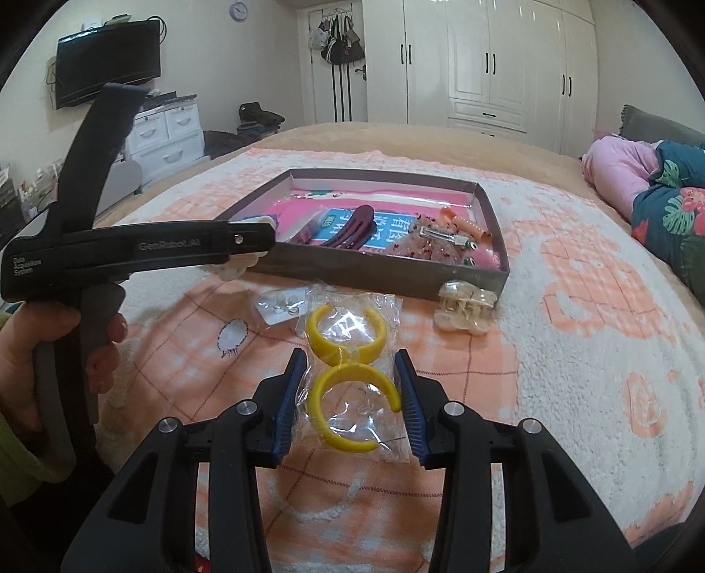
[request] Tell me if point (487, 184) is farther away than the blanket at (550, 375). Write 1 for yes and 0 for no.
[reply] 1
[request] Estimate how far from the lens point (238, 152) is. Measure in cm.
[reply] I'd say 83.3 cm.
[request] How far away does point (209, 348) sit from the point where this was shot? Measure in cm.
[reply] About 17.8 cm from the camera.
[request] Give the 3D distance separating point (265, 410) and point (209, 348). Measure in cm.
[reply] About 12.8 cm.
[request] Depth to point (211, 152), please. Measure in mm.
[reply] 1441 mm or so.
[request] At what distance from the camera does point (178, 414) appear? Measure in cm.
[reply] It's 13.4 cm away.
